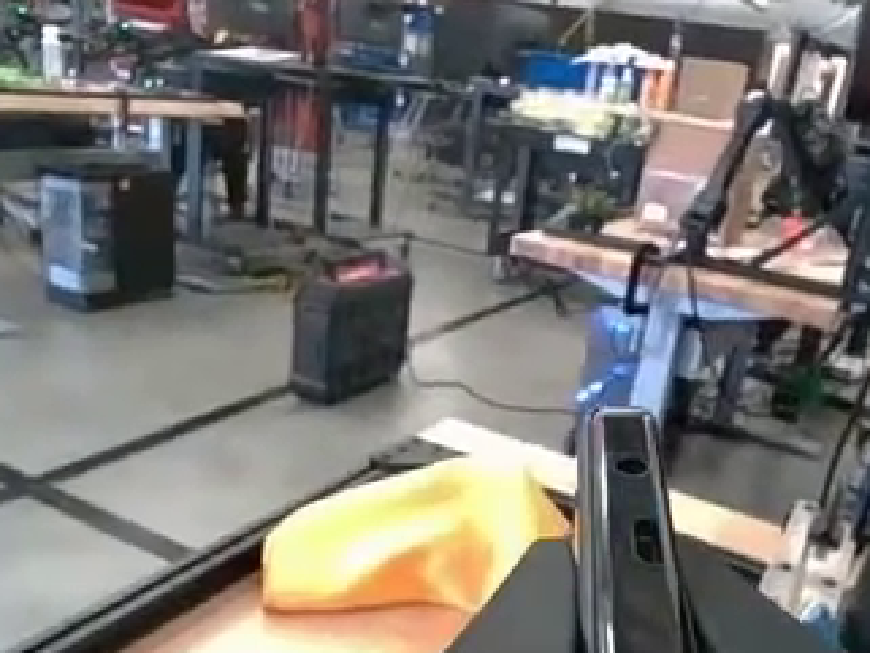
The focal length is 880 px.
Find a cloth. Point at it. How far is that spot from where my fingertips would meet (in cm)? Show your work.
Where the fingertips would meet: at (608, 584), depth ≈ 11.0 cm
Cloth: at (405, 532), depth ≈ 54.0 cm
Forward = object depth - fingertip depth = 54.0 - 11.0 = 43.0 cm
Right of the fingertips ≈ -8.5 cm
Down from the fingertips ≈ 4.3 cm
Distance = sqrt(forward^2 + right^2 + down^2) = sqrt(43.0^2 + (-8.5)^2 + 4.3^2) = 44.0 cm
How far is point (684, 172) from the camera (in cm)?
251.6
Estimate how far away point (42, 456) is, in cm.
237.2
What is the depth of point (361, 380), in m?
3.224
